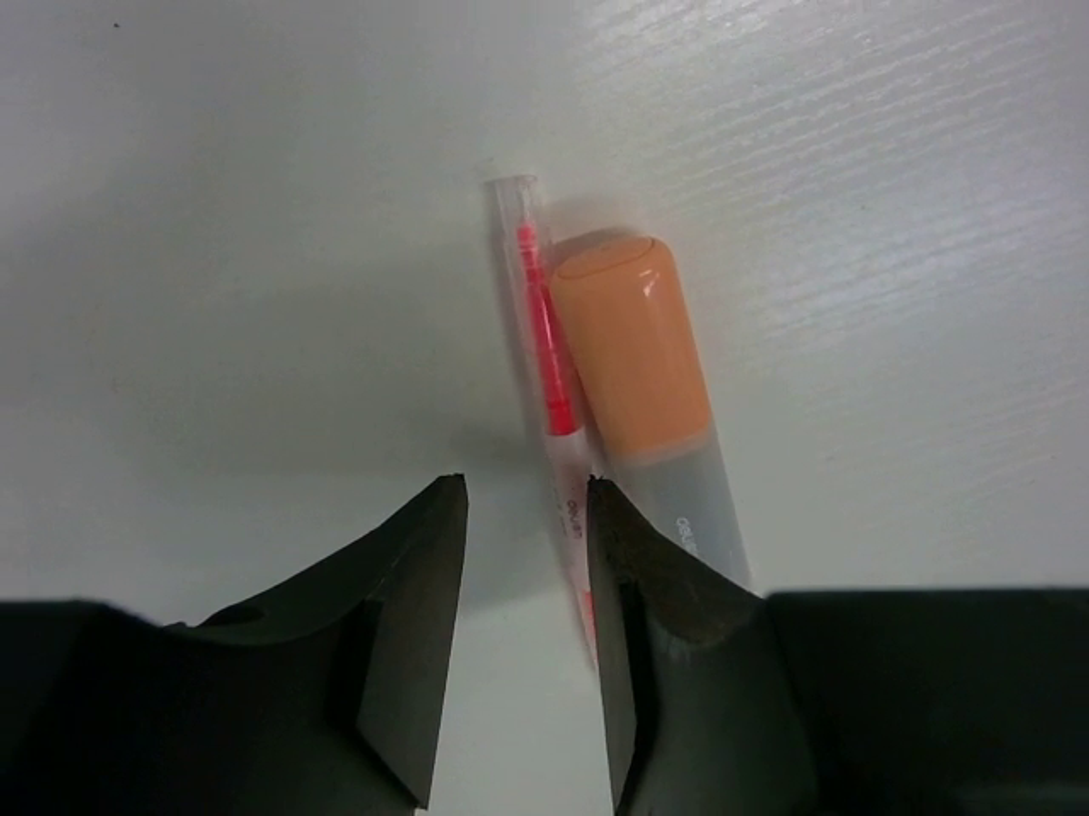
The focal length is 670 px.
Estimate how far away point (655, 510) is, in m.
0.150
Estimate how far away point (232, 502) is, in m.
0.159
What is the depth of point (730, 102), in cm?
11.9
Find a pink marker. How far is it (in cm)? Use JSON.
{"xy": [528, 247], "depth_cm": 12.9}
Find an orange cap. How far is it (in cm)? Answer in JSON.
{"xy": [618, 296], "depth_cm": 12.2}
